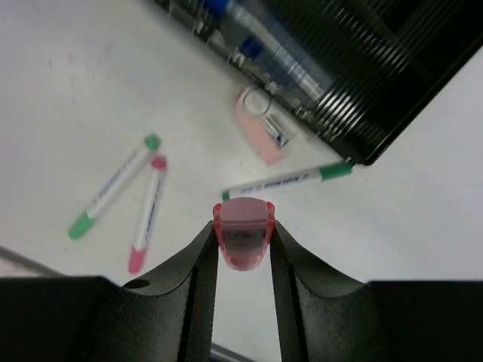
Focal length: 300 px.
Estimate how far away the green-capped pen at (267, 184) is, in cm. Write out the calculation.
True size: about 12.4 cm
Opposite edges: (222, 194), (352, 167)
Size in pixels = sqrt((352 - 222)^2 + (194 - 167)^2) = 133 px
Distance from the camera = focal length * true size / size in pixels = 300 * 12.4 / 133 = 28.0 cm
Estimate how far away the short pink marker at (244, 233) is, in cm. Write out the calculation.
True size: about 2.3 cm
Opposite edges: (216, 233), (272, 233)
Size in pixels = 272 - 216 = 56 px
Distance from the camera = focal length * true size / size in pixels = 300 * 2.3 / 56 = 12.3 cm
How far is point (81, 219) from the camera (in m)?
0.27
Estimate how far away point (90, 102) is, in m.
0.23
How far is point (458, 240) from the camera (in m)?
0.34
